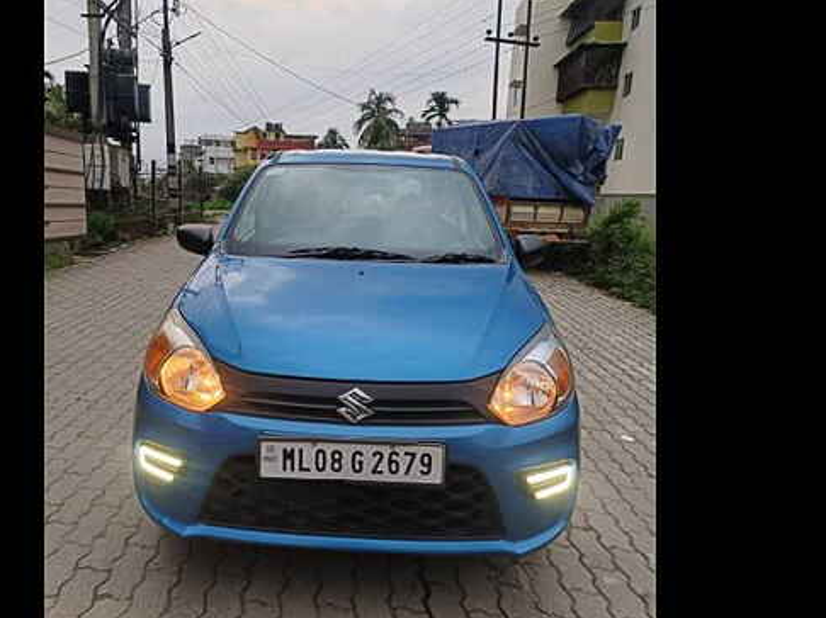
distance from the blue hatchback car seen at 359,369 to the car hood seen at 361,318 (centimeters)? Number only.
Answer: 26.4
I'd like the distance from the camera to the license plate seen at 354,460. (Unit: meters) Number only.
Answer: 2.009
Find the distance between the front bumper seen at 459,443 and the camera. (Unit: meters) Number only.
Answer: 2.033
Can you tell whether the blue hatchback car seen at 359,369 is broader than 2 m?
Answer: no
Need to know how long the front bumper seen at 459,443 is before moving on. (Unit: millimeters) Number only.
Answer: 1349
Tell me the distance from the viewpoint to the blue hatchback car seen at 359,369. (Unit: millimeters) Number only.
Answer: 2083
